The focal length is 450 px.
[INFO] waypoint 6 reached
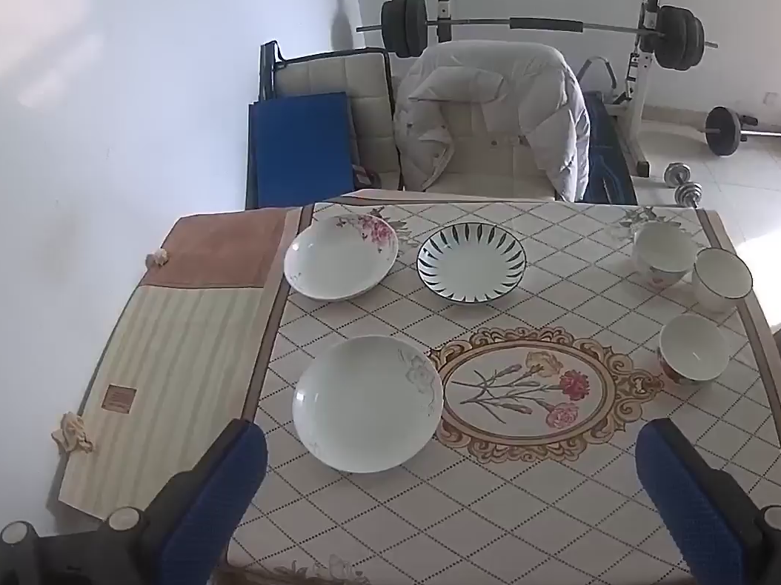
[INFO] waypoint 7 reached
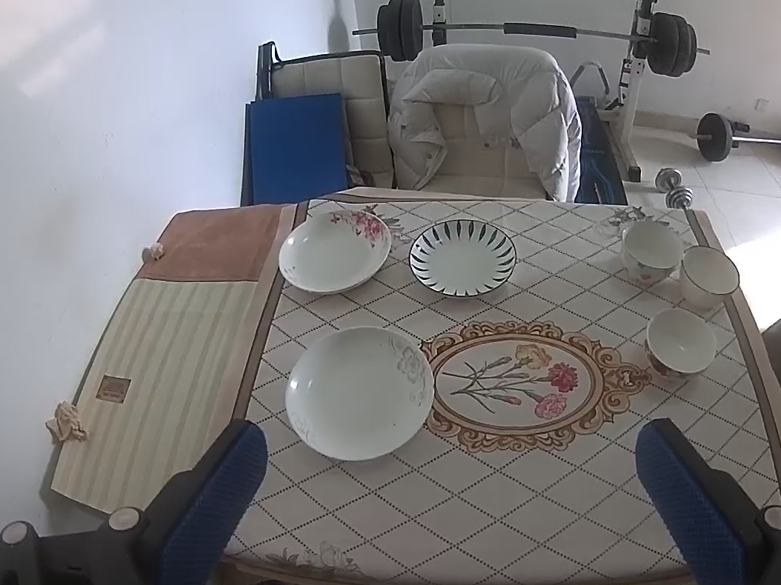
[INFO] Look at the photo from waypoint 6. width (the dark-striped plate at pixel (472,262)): 19 cm
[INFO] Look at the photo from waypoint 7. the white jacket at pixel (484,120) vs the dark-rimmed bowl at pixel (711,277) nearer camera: the dark-rimmed bowl
